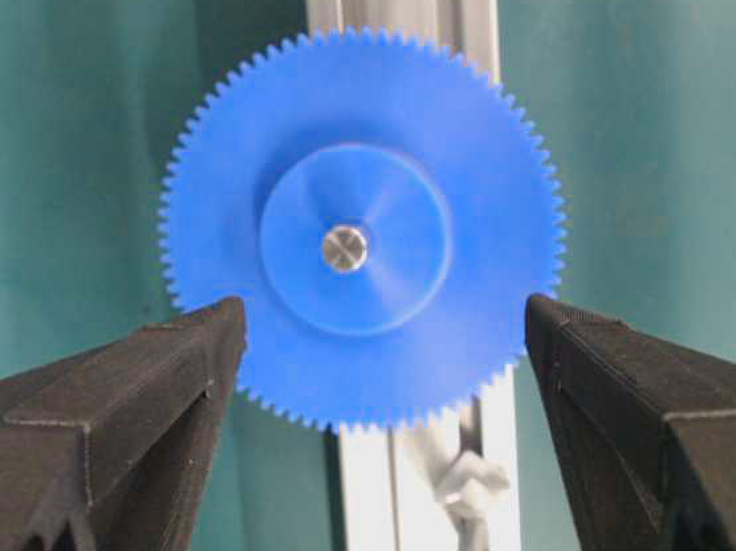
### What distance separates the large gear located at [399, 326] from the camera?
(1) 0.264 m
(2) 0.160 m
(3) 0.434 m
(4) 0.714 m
(1) 0.264 m

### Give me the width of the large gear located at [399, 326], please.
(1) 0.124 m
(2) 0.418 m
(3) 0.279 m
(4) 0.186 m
(1) 0.124 m

